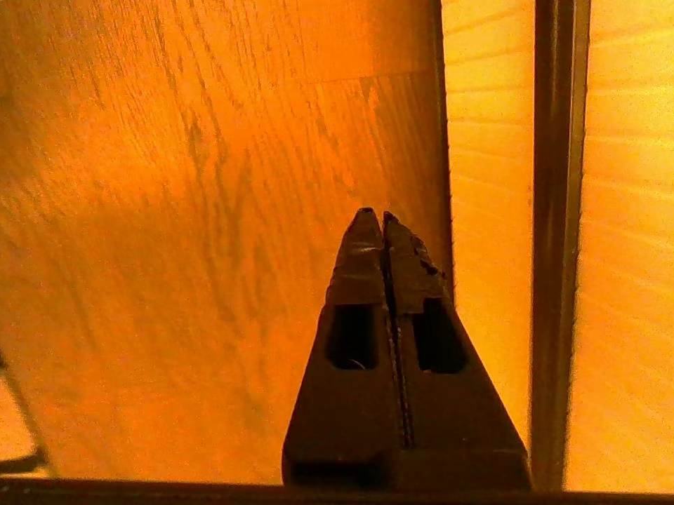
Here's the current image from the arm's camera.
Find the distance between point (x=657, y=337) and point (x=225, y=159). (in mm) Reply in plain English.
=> It's about 405 millimeters.
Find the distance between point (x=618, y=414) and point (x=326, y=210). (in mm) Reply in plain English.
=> It's about 345 millimeters.
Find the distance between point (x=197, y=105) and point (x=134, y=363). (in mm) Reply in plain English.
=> It's about 284 millimeters.
